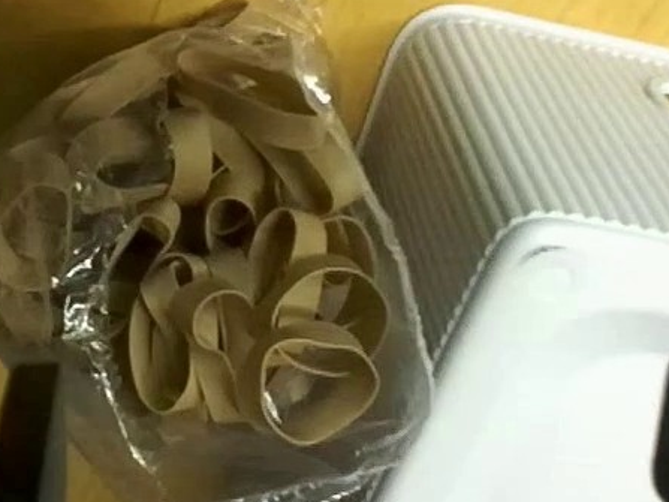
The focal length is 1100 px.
[request] Does the point at [593, 11] fall at a range of less than 37 cm from the camera? Reply YES or NO.
[reply] NO
[request] I'm trying to tell which is farther from the camera, the point at [410, 271] or the point at [333, 393].
[reply] The point at [410, 271]
[request] Could you tell me how far apart the point at [410, 271] and the point at [333, 393] really are in centimeters?
[reply] 7.9 cm
[request] From this vantage point, how far off is the point at [297, 325] in centimeters?
[reply] 32.8 cm
[request] Could you estimate how far the point at [264, 198] is from the camera in centimeters?
[reply] 34.0 cm
[request] Is the separation between the point at [300, 168] and the camera under 20 cm? Reply YES or NO.
[reply] NO
[request] How far off is the point at [361, 252] from whoever took this picture in centimeters?
[reply] 32.5 cm
